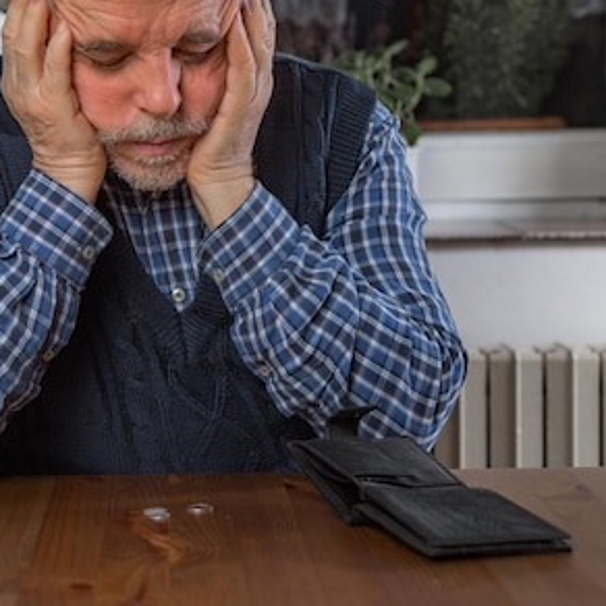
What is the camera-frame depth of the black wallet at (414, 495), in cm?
113.5
